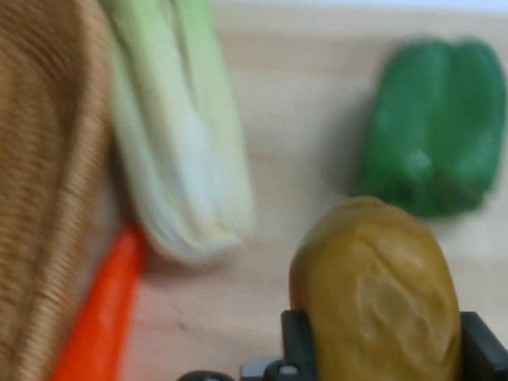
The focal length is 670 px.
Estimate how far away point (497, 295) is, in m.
0.325
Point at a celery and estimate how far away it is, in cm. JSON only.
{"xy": [180, 146], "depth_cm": 31.0}
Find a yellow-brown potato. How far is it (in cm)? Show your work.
Position in the image: (380, 314)
Edge pixels: (309, 324), (460, 324)
Span in pixels = 460 - 309 = 151 px
True span ≈ 3.7 cm
Distance from the camera = focal length × true span / span in pixels = 670 × 3.7 / 151 = 16.4 cm
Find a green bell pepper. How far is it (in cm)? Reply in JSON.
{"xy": [435, 124], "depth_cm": 29.0}
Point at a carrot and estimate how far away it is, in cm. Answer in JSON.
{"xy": [84, 371], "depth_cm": 30.1}
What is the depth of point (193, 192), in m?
0.308
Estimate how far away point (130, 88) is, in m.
0.326
